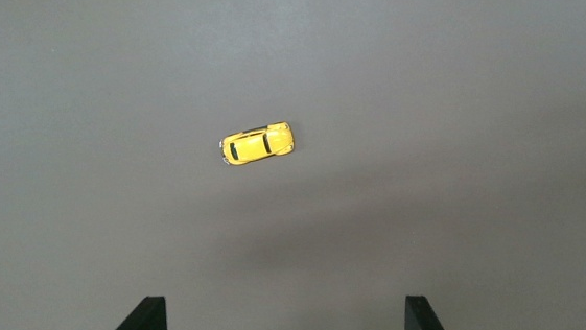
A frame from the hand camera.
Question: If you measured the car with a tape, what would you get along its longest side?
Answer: 10.9 cm

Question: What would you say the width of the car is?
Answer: 4.5 cm

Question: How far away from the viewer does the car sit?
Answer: 59.3 cm

